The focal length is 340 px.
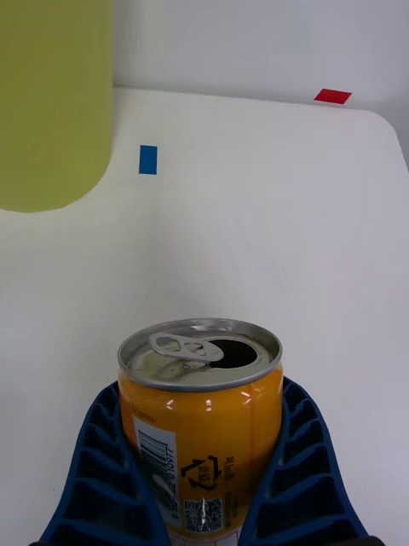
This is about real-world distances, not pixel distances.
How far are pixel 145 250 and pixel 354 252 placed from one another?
230 mm

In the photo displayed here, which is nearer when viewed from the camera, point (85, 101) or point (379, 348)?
point (85, 101)

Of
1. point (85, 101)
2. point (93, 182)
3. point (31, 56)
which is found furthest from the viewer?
point (93, 182)

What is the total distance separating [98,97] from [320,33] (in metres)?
0.263

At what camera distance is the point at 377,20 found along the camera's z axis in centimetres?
34.8

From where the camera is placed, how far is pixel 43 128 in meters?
0.231

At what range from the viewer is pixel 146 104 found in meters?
0.389

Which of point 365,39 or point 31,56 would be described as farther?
point 365,39

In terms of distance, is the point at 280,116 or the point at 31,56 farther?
the point at 280,116

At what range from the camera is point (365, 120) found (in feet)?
1.466

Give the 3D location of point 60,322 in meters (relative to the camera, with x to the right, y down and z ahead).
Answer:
(-0.126, 0.043, 0.294)

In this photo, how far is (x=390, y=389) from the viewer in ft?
1.074

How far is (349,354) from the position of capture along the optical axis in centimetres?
33.2

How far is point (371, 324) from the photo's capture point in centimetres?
34.7

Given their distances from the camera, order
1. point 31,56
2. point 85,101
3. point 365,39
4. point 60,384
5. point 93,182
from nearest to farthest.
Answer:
point 31,56 → point 85,101 → point 60,384 → point 93,182 → point 365,39

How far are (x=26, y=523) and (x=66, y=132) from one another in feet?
0.953

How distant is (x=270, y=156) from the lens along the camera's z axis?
397 mm

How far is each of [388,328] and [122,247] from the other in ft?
0.941

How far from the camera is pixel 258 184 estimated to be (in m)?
0.380

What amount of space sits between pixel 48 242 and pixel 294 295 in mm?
247

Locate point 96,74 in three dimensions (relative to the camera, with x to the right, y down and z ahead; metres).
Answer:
(-0.075, -0.140, 0.233)

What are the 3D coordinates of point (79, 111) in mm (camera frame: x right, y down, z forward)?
(-91, -119, 243)

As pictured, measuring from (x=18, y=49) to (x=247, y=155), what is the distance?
0.871ft
